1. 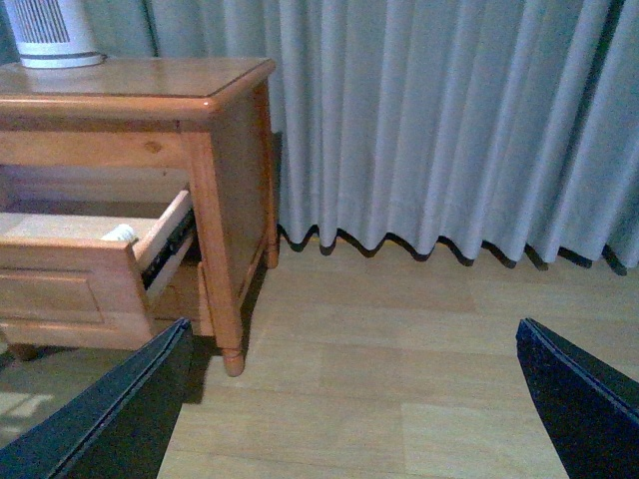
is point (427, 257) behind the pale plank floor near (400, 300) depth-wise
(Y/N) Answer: Y
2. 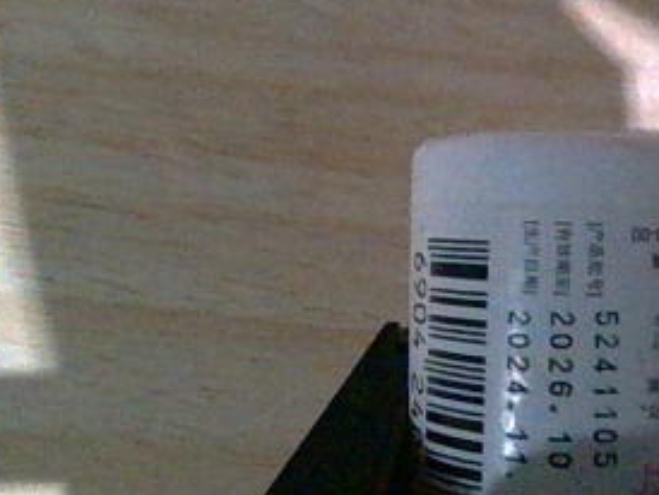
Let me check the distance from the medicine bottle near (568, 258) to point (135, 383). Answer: Somewhere around 73 mm.
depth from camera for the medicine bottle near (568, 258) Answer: 79 mm.
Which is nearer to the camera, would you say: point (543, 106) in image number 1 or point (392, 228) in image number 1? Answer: Point (543, 106) in image number 1 is closer to the camera.
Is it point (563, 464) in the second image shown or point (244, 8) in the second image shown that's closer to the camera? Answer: Point (563, 464) in the second image shown is the nearer one.
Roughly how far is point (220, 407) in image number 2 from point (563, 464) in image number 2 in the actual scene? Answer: That's roughly 63 mm.
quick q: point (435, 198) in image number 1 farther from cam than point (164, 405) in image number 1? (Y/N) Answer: Y
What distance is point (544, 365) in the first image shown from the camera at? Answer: I'd say 89 mm.
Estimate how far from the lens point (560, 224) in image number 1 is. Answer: Depth: 947 mm.
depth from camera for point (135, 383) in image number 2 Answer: Somewhere near 134 mm.
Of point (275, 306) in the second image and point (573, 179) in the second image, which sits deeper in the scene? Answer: Probably point (275, 306) in the second image.
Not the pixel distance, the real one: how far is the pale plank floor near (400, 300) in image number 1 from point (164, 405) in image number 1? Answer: Looks like 896 mm.
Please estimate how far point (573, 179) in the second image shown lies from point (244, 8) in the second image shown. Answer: Approximately 64 mm.
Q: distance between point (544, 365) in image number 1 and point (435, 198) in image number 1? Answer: Straight line: 921 mm.
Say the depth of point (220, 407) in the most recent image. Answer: It's about 132 mm away.
